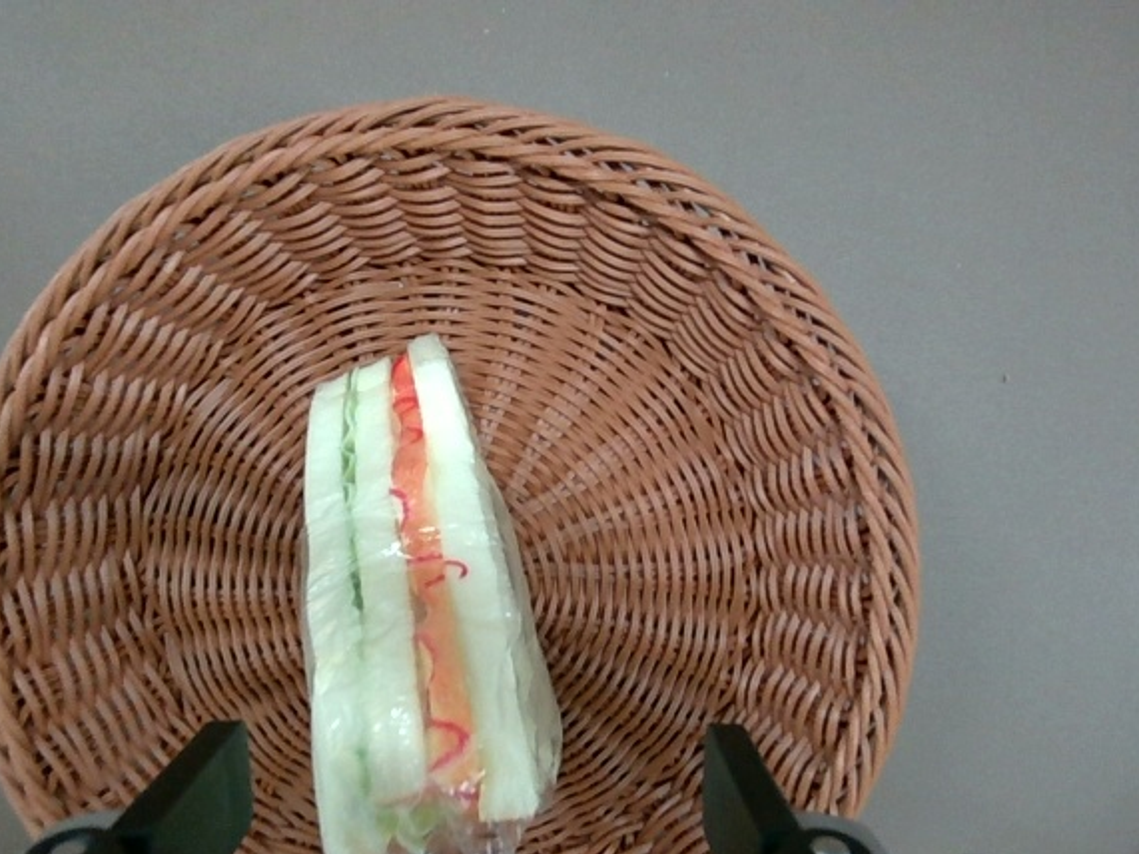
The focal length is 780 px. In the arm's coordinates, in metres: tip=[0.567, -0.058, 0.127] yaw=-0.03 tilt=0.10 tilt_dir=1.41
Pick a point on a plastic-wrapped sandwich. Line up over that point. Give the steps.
Plastic-wrapped sandwich: pixel (421, 639)
Spot straight below the gripper: (485, 714)
Gap right in the image ~ -0.015 m
Gap up in the image ~ 0.016 m
Image right, in the arm's axes = (cos(yaw), sin(yaw)) = (cos(-0.03), sin(-0.03)) = (1.000, -0.030)
Image up, in the arm's axes = (-sin(yaw), cos(yaw)) = (0.030, 1.000)
Move = gap right * image right + gap up * image up = -0.015 * (1.000, -0.030) + 0.016 * (0.030, 1.000) = (-0.015, 0.016) m
New position = tip + move = (0.567, -0.058) + (-0.015, 0.016) = (0.552, -0.042) m
Length of the move = sqrt((-0.015)**2 + 0.016**2) = 0.022 m
Lined up before the move (within 0.02 m)? 0.022 >= 0.02, so no
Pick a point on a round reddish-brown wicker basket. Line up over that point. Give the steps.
Round reddish-brown wicker basket: pixel (695, 400)
Spot straight below the gripper: (485, 714)
Gap right in the image ~ 0.070 m
Gap up in the image ~ 0.075 m
Image right, in the arm's axes = (cos(yaw), sin(yaw)) = (cos(-0.03), sin(-0.03)) = (1.000, -0.030)
Image up, in the arm's axes = (-sin(yaw), cos(yaw)) = (0.030, 1.000)
Move = gap right * image right + gap up * image up = 0.070 * (1.000, -0.030) + 0.075 * (0.030, 1.000) = (0.072, 0.073) m
New position = tip + move = (0.567, -0.058) + (0.072, 0.073) = (0.639, 0.015) m
Length of the move = sqrt(0.072**2 + 0.073**2) = 0.103 m
Lined up before the move (within 0.02 m)? 0.103 >= 0.02, so no
